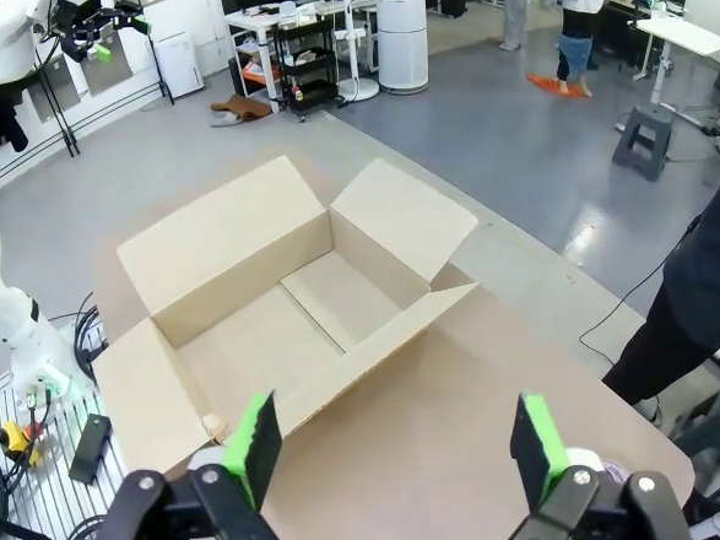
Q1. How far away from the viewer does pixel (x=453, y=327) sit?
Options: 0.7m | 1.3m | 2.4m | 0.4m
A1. 0.7m

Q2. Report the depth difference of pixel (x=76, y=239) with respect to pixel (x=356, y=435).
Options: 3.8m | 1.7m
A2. 1.7m

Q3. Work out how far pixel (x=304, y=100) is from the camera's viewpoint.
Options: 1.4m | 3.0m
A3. 3.0m

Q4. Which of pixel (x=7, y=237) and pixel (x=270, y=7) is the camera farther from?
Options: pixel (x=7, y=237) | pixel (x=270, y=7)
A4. pixel (x=270, y=7)

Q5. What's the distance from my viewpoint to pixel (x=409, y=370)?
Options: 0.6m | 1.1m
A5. 0.6m

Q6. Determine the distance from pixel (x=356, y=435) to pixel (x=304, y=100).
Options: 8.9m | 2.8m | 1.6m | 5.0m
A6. 2.8m

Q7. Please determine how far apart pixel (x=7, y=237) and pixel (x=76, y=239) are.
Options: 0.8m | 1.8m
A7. 0.8m

